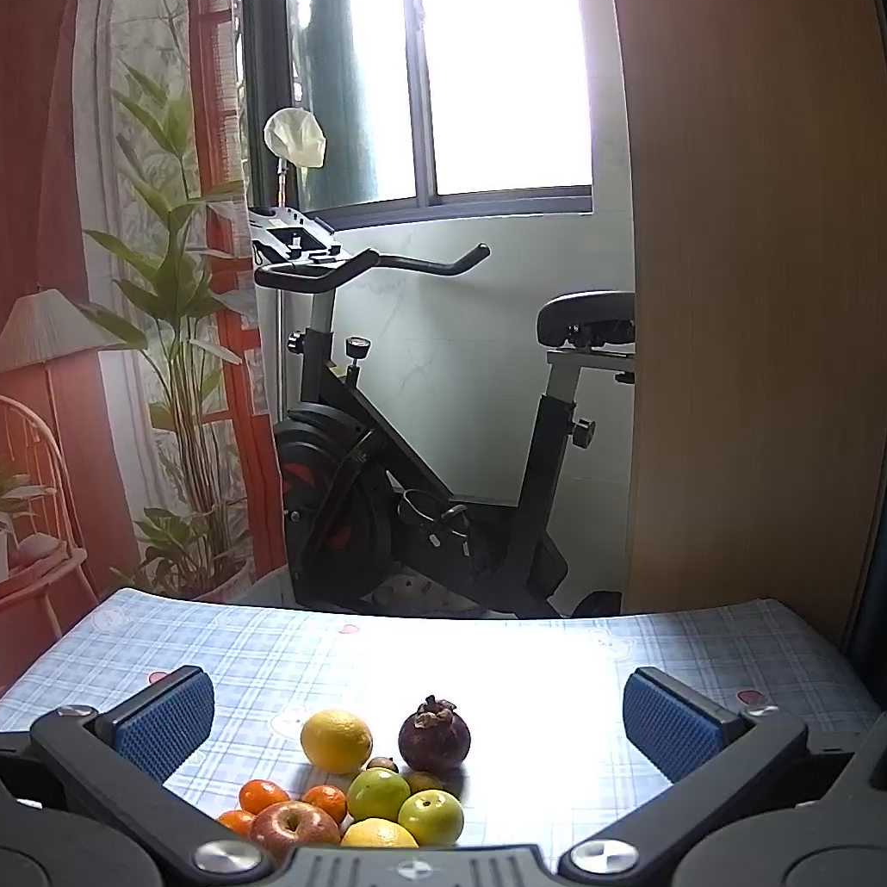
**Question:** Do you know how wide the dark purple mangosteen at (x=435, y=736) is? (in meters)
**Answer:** approximately 0.056 meters

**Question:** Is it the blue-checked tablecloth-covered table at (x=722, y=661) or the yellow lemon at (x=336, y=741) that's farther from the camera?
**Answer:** the blue-checked tablecloth-covered table

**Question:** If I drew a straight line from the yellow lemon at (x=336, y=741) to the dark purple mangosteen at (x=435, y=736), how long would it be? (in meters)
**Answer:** approximately 0.079 meters

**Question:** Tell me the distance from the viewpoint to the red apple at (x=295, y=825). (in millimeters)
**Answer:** approximately 403 millimeters

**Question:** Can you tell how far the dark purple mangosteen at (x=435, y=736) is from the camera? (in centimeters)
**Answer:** approximately 48.3 centimeters

